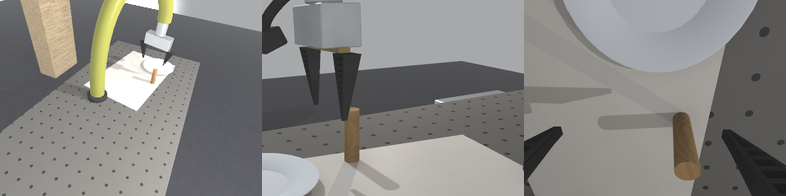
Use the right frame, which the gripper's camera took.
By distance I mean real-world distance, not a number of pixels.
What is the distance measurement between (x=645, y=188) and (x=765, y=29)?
28.7cm

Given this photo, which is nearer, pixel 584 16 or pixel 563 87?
pixel 584 16

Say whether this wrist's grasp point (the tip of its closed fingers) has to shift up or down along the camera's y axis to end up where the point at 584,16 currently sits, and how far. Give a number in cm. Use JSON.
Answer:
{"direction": "up", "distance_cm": 10.3}

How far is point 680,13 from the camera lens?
152 millimetres

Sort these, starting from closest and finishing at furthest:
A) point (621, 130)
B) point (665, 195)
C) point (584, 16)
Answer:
point (584, 16), point (621, 130), point (665, 195)

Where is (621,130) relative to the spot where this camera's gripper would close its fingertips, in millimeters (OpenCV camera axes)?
(-39, 23, 118)

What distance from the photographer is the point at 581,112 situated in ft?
0.710

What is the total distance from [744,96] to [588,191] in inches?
12.24

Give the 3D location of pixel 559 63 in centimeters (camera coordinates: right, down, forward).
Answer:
(-11.5, -4.1, 18.9)

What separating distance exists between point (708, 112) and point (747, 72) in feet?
0.210

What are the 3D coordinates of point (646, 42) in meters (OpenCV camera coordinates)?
(-0.009, -0.058, 0.161)

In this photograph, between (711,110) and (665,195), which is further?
(665,195)

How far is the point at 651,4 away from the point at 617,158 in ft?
0.719

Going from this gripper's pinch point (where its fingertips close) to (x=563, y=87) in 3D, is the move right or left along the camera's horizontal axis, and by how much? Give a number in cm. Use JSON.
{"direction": "left", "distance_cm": 11.0}

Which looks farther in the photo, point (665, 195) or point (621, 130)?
point (665, 195)

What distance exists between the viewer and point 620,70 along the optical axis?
18.6cm

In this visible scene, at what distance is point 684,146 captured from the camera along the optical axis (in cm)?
14.5

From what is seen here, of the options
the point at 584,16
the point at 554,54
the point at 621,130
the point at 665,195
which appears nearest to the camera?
the point at 584,16

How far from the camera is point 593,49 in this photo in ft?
0.583

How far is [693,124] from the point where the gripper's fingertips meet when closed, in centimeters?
12.1

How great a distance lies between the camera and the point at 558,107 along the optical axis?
216 millimetres

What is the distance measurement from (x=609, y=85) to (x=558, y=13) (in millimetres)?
92

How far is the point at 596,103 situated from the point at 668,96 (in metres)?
0.096

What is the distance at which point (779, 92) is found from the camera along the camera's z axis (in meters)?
0.182

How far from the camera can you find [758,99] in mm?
188

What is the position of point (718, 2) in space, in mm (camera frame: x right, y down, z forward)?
(57, -87, 141)

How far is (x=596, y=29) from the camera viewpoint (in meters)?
0.157
